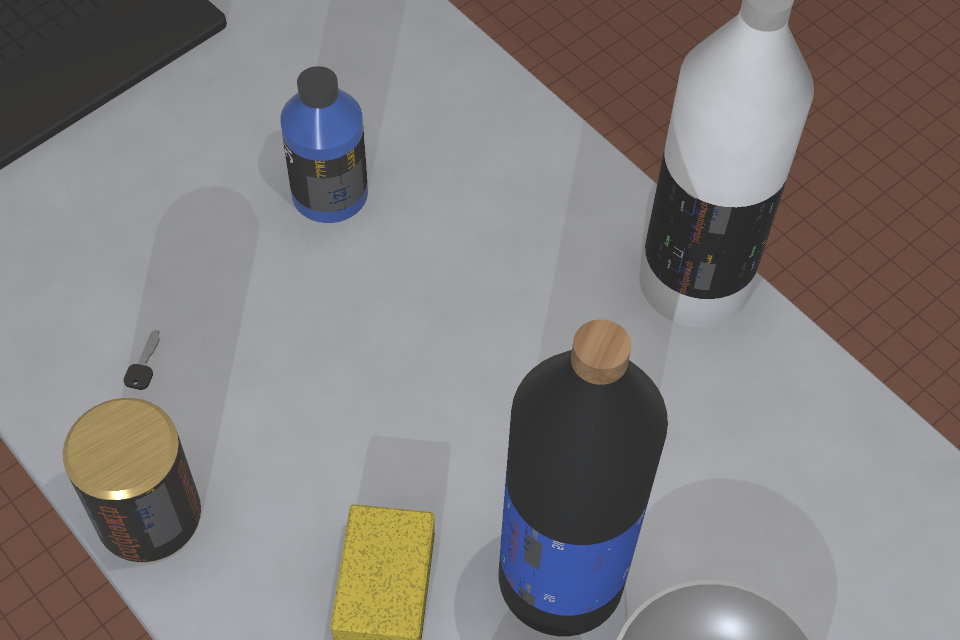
depth reading for the key near <141, 368> (inches)	42.4
camera-to-spot at <117, 4> distance (inches)	49.8
range to the bottle near <324, 148> (inches)	42.4
the bottle near <324, 148> to the key near <141, 368> straight line (inches)	8.5
the spot at <776, 275> camera depth (inches)	83.6
